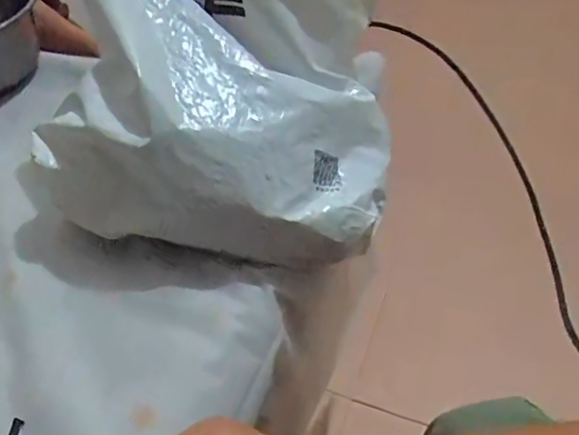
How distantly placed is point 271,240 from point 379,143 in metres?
0.132

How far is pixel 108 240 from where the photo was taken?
42.1cm

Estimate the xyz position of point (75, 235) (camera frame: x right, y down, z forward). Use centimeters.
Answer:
(-17.3, 1.4, 42.5)

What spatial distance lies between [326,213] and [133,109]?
16.0cm

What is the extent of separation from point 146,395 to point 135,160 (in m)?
0.165

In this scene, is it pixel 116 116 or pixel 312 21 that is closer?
pixel 116 116

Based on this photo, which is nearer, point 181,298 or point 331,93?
point 181,298

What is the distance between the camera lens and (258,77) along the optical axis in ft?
1.353

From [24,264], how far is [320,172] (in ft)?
0.823

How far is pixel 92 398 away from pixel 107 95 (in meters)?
0.217

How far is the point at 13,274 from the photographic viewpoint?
0.418 meters

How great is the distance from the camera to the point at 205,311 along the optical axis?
38.3 cm

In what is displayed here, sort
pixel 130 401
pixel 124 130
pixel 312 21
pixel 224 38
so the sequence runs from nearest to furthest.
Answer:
pixel 130 401
pixel 124 130
pixel 224 38
pixel 312 21

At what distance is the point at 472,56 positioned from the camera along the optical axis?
1.934 ft

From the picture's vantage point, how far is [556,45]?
2.604 ft

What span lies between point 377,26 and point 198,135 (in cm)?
26.5

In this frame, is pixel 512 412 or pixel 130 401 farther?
pixel 512 412

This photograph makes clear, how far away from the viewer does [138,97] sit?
0.378 metres

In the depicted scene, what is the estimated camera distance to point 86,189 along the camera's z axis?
0.412 metres

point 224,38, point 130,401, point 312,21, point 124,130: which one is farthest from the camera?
point 312,21

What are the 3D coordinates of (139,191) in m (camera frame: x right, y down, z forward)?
(-0.114, -0.020, 0.401)

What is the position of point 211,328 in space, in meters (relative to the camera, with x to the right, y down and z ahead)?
(-0.055, 0.077, 0.375)

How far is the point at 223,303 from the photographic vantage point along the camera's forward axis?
386 millimetres
